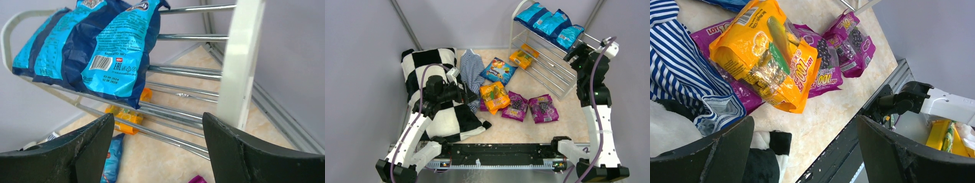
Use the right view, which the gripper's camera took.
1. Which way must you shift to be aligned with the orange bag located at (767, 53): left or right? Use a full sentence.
With the gripper as reference, the orange bag located at (767, 53) sits to the left.
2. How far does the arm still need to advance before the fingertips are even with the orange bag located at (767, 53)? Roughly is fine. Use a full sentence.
Along the tool axis, the orange bag located at (767, 53) sits beyond the tool tip by 135 millimetres.
